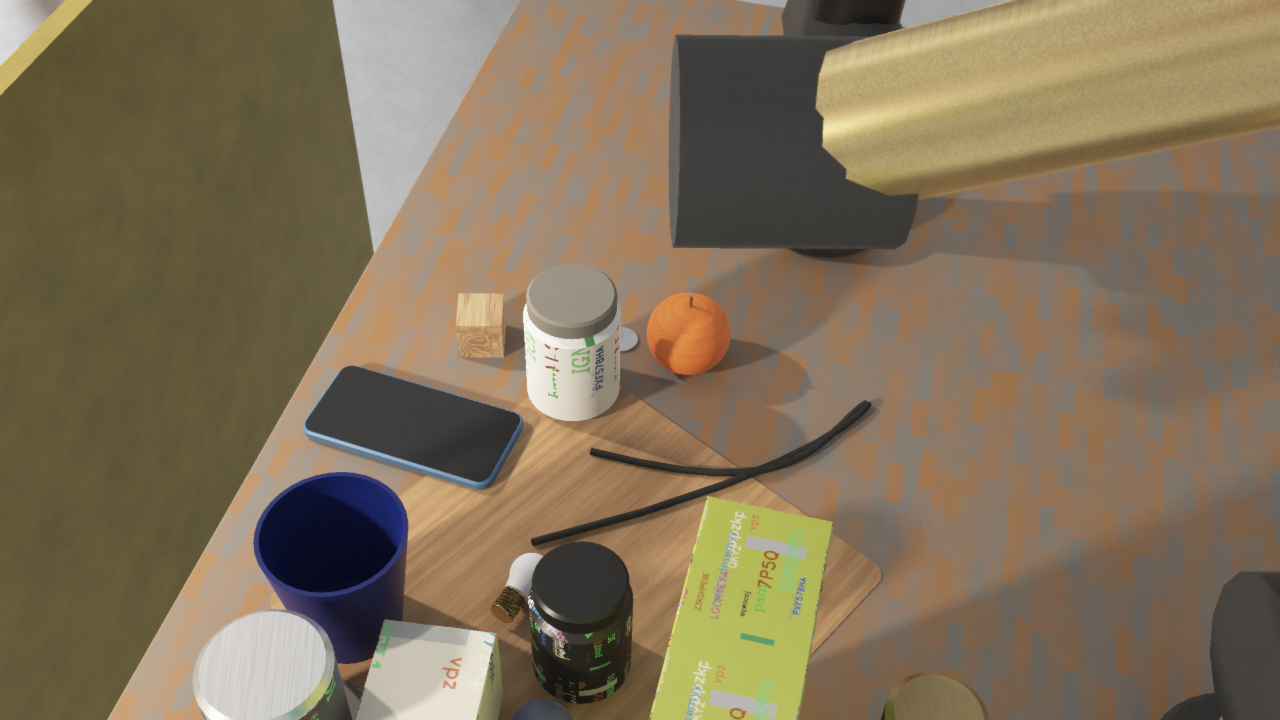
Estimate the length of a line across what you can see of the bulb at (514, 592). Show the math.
Real size ≈ 4.8 cm
Edges: (501, 620), (535, 553)
Apparent size = sqrt((535 - 501)^2 + (620 - 553)^2) = 75 px
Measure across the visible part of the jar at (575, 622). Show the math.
Real size ≈ 5.9 cm
Edges: (530, 622), (632, 622)
Apparent size = 632 - 530 = 102 px
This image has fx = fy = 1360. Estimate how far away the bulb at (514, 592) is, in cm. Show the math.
Depth = focal length * real size / apparent size = 1360 * 4.8 / 75 = 87.0 cm
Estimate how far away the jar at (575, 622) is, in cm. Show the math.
Depth = focal length * real size / apparent size = 1360 * 5.9 / 102 = 78.7 cm
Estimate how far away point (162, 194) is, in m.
1.232
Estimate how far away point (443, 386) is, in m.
1.004
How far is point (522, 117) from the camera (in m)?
1.228
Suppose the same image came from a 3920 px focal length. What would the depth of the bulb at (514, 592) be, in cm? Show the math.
Depth = focal length * real size / apparent size = 3920 * 4.8 / 75 = 250.9 cm
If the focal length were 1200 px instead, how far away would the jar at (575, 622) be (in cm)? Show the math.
Depth = focal length * real size / apparent size = 1200 * 5.9 / 102 = 69.4 cm
